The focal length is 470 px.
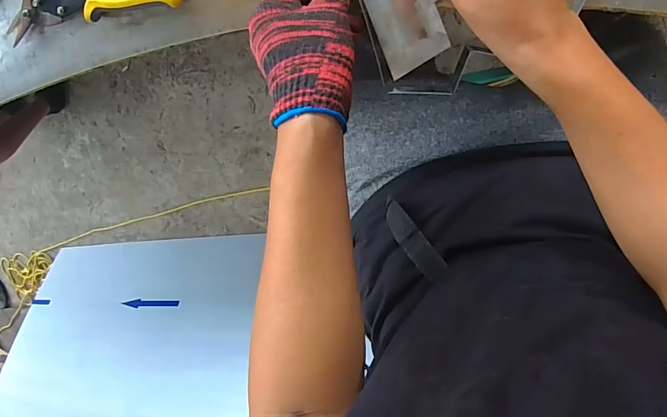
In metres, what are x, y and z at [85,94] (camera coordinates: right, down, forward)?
(-0.802, -0.368, 1.302)

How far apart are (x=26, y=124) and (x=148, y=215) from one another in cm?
53.8

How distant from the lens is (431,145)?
18.63 inches

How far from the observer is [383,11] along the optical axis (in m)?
0.377

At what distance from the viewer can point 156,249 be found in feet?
4.814

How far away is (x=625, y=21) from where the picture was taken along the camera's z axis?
0.435 m

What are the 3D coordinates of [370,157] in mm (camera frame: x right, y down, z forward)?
(39, -54, 488)

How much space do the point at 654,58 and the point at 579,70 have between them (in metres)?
0.311

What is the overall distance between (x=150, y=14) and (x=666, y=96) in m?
0.564

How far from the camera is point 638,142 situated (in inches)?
8.92

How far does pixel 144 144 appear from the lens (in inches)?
53.64

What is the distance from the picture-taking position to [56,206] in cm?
154.0

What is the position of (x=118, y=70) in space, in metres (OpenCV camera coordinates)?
(-0.648, -0.412, 1.235)

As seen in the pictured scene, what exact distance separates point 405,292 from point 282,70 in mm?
239

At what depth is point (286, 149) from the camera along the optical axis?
317 mm

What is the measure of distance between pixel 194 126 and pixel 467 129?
101.2 centimetres

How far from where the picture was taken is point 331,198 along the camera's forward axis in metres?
0.325

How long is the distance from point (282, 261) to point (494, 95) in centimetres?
30.1
